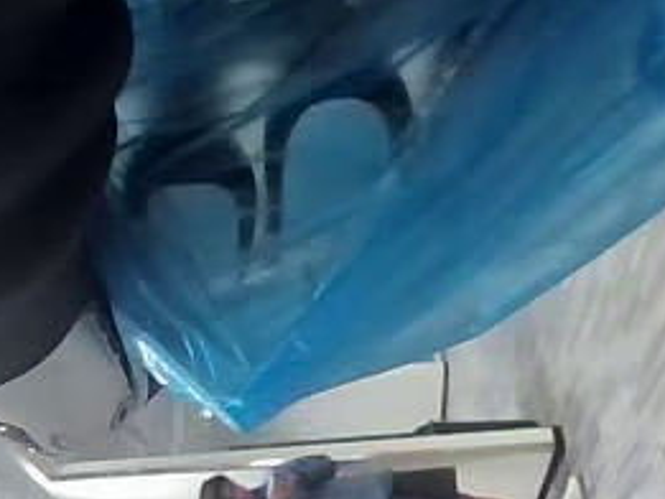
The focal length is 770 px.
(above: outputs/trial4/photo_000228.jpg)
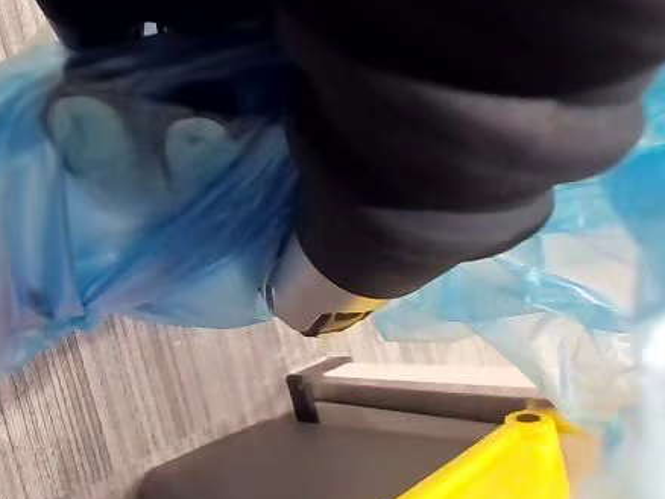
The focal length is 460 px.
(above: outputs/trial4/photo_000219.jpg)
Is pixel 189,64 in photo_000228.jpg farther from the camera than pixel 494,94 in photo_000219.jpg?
Yes.
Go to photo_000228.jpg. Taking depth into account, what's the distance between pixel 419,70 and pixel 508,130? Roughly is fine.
12 millimetres.
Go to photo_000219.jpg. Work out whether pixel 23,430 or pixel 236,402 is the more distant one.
Pixel 236,402.
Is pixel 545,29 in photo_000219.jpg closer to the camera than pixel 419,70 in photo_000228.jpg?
Yes.
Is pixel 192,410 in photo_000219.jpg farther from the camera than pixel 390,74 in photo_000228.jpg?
Yes.
